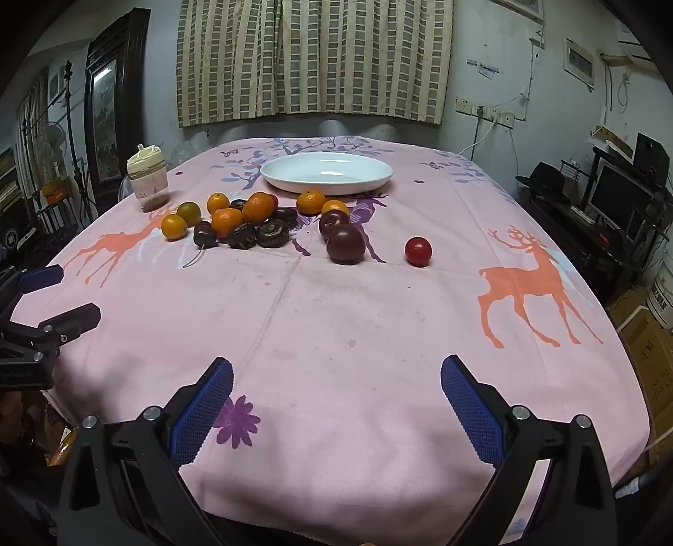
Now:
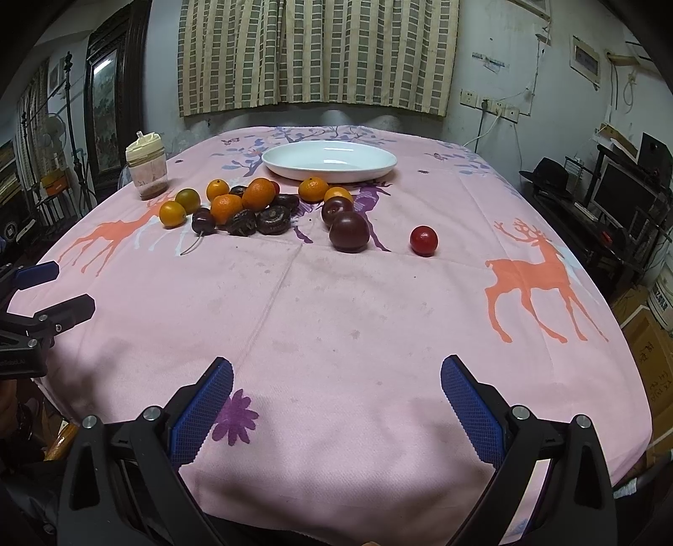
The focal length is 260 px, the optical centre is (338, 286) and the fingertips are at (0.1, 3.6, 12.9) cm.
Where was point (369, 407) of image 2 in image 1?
[365, 411]
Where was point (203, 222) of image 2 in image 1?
[204, 236]
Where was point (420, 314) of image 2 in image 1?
[414, 323]
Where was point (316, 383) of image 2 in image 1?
[315, 389]
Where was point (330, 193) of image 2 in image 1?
[327, 206]
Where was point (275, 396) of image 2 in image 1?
[275, 401]
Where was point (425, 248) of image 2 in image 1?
[419, 258]
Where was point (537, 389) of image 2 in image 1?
[533, 391]
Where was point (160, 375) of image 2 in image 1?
[165, 381]
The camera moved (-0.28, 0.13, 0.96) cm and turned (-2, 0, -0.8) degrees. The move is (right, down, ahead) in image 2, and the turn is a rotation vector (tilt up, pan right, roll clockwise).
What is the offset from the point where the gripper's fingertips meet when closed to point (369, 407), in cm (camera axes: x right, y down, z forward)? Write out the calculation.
In image 1: (365, 411)
Lens distortion: small
With the camera's turn undone = (365, 411) rotated by (2, 0, 0.8) degrees = (363, 400)
Disparity in y = 400 - 407 = -7 px, too small to triangulate
Estimated depth ≈ 14.0 cm
Right of the camera ≈ 1.8 cm
Down from the camera ≈ 7.1 cm
From the fingertips = (right, down, depth) - fingertips = (1.8, 7.1, 14.0) - (0.1, 3.6, 12.9) = (1.7, 3.5, 1.1) cm
Between the fingers? no
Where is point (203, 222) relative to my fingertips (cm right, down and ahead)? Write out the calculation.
In image 1: (204, 236)
Lens distortion: too large to triangulate
Estimated depth ≈ 26.7 cm
Right of the camera ≈ -15.7 cm
Down from the camera ≈ -7.4 cm
From the fingertips = (right, down, depth) - fingertips = (-15.7, -7.4, 26.7) - (0.1, 3.6, 12.9) = (-15.8, -11.0, 13.8) cm
Between the fingers? no
